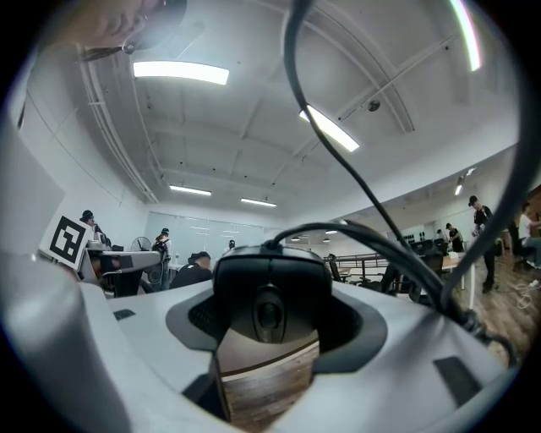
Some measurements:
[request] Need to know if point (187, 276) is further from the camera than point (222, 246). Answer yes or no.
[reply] No
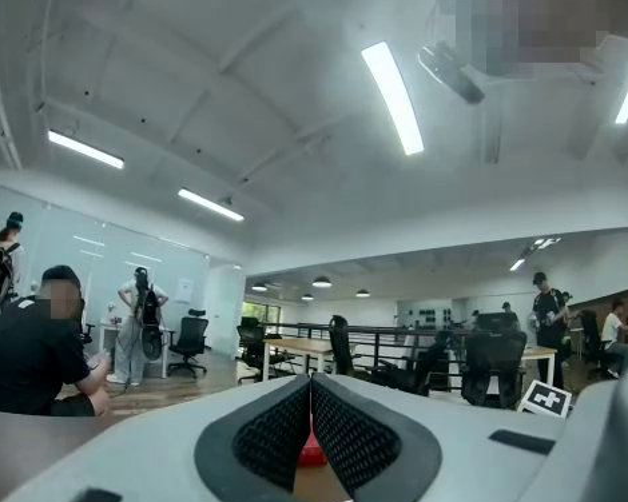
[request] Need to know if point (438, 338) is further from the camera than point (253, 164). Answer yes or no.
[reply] No
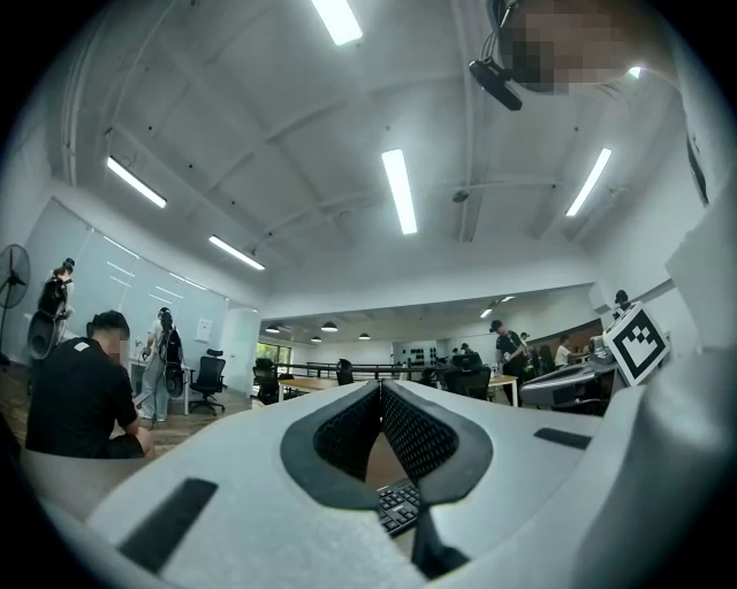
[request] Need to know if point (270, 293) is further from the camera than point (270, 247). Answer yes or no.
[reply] Yes
